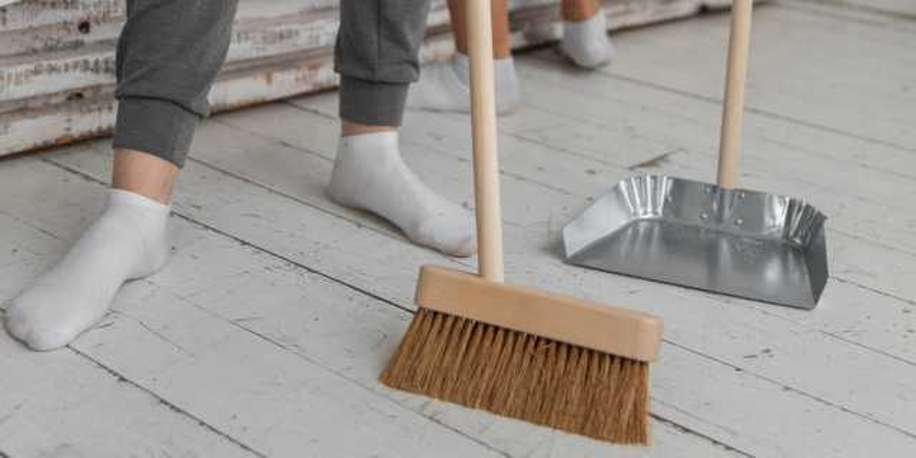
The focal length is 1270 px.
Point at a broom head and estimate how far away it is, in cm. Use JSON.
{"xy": [528, 354], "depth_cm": 133.3}
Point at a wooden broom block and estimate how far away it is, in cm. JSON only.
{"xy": [540, 314], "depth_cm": 131.2}
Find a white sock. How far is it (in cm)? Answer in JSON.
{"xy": [92, 272], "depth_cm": 146.1}
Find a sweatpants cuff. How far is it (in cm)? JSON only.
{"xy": [155, 128], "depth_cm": 150.7}
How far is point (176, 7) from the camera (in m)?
1.47
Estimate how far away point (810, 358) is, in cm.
148.3
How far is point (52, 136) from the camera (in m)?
1.97
